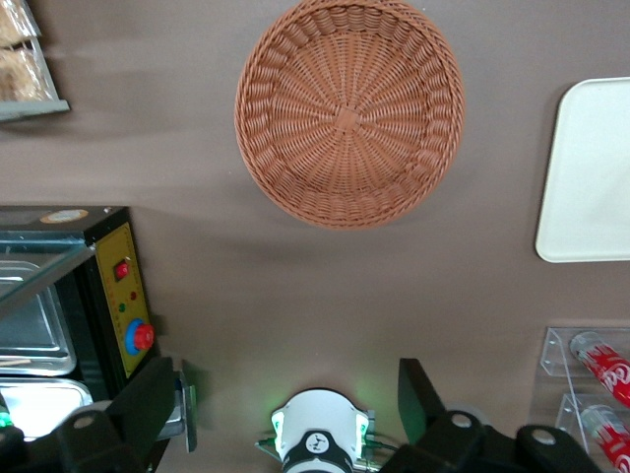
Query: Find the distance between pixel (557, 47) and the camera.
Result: approximately 49.5 cm
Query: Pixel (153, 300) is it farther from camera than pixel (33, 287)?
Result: yes
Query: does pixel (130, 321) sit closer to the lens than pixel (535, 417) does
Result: yes
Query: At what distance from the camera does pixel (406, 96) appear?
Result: approximately 51.2 cm
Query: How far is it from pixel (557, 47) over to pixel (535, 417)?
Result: approximately 64.4 cm
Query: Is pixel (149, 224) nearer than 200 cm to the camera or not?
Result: yes
